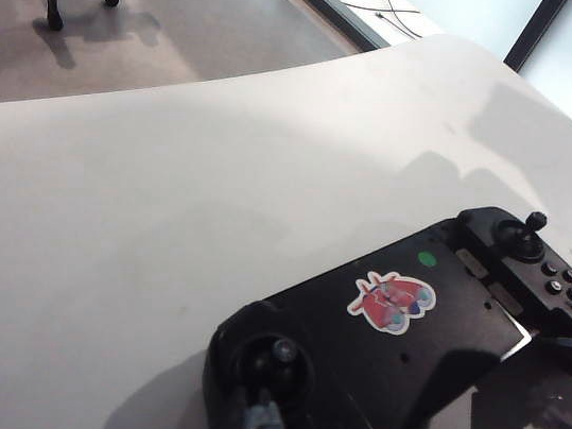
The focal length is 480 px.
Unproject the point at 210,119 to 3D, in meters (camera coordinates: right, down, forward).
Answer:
(-0.053, -0.067, 0.340)

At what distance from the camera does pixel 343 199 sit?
1.061 feet

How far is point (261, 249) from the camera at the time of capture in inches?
11.00

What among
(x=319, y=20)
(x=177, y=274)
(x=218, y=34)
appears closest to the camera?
(x=177, y=274)

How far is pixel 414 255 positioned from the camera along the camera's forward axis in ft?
0.87

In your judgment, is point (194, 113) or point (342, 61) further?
point (342, 61)

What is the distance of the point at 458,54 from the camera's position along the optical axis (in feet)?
1.66

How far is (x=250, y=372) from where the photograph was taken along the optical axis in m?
0.18

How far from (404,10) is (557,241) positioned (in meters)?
1.96

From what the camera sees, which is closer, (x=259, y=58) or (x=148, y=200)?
(x=148, y=200)

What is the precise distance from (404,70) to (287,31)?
151.4 cm

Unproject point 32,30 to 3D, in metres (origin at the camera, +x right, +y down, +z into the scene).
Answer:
(-0.767, -0.558, 1.482)

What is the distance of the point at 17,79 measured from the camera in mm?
1327

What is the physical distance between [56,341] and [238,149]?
0.540 feet

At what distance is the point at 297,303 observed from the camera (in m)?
0.22

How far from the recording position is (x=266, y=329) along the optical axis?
20.3 cm

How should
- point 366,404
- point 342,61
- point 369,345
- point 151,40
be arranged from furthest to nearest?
point 151,40
point 342,61
point 369,345
point 366,404

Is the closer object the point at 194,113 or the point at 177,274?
the point at 177,274

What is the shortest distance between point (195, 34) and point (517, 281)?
1.63 metres

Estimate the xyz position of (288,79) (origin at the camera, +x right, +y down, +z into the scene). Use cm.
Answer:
(0.2, -11.2, 39.8)

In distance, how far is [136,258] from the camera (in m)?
0.25

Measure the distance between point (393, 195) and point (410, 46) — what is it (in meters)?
0.23

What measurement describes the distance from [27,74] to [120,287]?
4.400 ft
